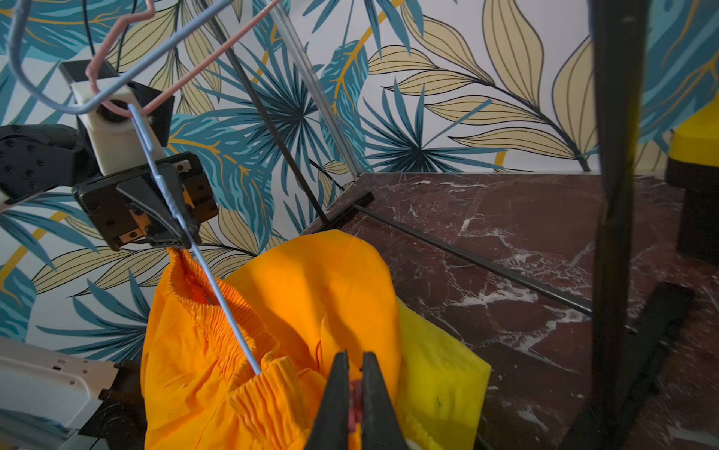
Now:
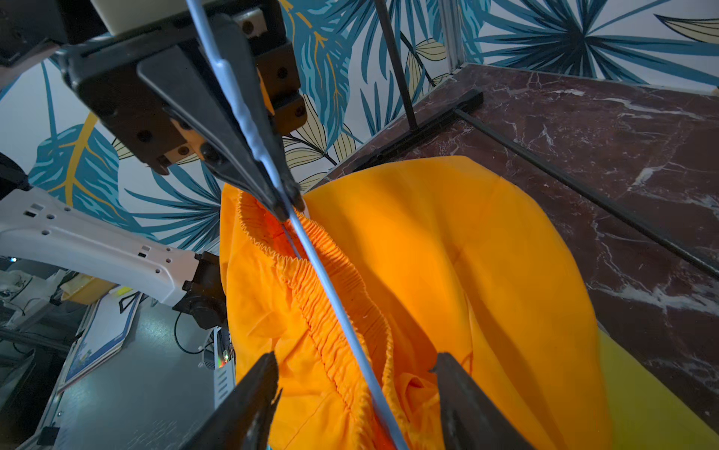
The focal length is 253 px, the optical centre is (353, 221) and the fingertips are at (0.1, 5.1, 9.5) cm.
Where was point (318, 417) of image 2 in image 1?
[215, 417]
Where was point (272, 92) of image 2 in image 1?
[194, 198]
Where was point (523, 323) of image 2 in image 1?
[360, 319]
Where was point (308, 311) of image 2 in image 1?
[218, 347]
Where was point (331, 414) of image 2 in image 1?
[226, 409]
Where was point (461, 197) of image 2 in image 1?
[329, 254]
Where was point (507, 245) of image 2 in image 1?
[353, 275]
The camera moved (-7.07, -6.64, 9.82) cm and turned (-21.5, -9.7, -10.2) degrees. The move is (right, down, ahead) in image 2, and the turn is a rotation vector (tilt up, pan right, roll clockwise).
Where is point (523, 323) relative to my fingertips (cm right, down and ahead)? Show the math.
In image 1: (360, 319)
Lens distortion: small
With the camera's turn undone = (360, 319) rotated by (21.5, 9.7, 10.2) degrees = (393, 224)
Parallax in x = 393 - 523 = -130 px
Pixels from centre = 393 - 353 = 40 px
Depth = (focal length · move right - pixels from centre · move ahead) / parallax = (253 · (-7.07) - 40 · 9.82) / (-130) = (-1788.71 - 392.8) / (-130) = -2181.51 / (-130) = 16.8 cm
Right of the camera ≈ 11.3 cm
Down from the camera ≈ 6.3 cm
Offset = (right, down, depth) - fingertips = (11.3, 6.3, 16.8) - (0.1, 5.1, 9.5) = (11.2, 1.2, 7.3) cm
Between the fingers? no
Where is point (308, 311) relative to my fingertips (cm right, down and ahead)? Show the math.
In image 1: (218, 347)
Lens distortion: small
With the camera's turn undone = (218, 347) rotated by (21.5, 9.7, 10.2) degrees = (269, 221)
Parallax in y = 221 - 311 = -90 px
Pixels from centre = 221 - 221 = 0 px
Depth = (focal length · move down - pixels from centre · move ahead) / parallax = (253 · (-6.64) - 0 · 9.82) / (-90) = (-1679.92 - 0) / (-90) = -1679.92 / (-90) = 18.7 cm
Right of the camera ≈ -3.3 cm
Down from the camera ≈ 6.2 cm
Offset = (right, down, depth) - fingertips = (-3.3, 6.2, 18.7) - (0.1, 5.1, 9.5) = (-3.4, 1.1, 9.2) cm
Between the fingers? no
